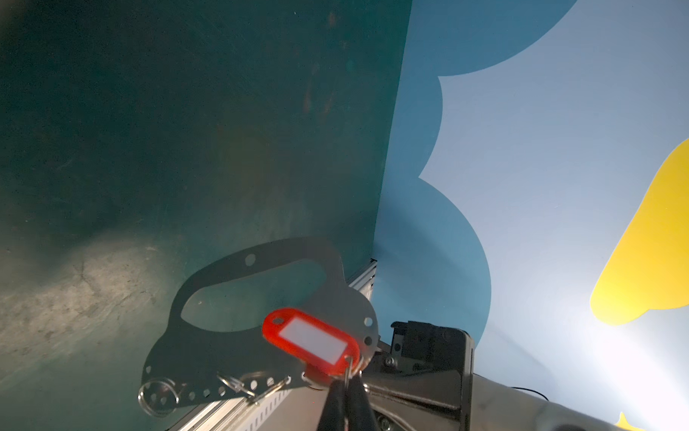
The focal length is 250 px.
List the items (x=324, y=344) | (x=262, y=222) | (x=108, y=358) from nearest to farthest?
(x=324, y=344) < (x=108, y=358) < (x=262, y=222)

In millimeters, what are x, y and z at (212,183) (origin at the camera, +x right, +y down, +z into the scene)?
(-125, -27, 245)

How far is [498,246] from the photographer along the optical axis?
604 mm

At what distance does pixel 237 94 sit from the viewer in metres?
0.25

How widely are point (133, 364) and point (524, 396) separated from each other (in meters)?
0.30

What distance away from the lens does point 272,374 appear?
12.2 centimetres

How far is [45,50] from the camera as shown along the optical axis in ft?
0.48

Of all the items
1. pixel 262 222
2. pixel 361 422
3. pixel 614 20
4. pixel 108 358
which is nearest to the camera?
pixel 361 422

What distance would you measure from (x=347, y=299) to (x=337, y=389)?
7.1 cm

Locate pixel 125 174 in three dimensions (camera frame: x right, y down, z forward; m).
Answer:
(-0.155, -0.026, 0.185)

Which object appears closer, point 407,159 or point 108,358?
point 108,358

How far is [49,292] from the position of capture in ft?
0.52

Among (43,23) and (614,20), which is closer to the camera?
(43,23)

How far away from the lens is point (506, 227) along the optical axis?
1.937 ft

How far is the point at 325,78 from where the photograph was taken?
366mm

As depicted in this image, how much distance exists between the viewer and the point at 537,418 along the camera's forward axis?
0.12 meters

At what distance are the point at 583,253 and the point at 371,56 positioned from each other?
0.57 m

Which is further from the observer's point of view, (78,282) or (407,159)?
(407,159)

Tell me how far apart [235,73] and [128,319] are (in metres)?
0.22

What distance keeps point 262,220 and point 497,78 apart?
55.6 centimetres

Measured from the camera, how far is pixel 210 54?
0.735 feet

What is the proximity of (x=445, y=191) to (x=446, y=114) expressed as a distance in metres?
0.17

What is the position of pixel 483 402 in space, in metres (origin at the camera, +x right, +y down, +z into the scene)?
(0.091, 0.113, 0.154)
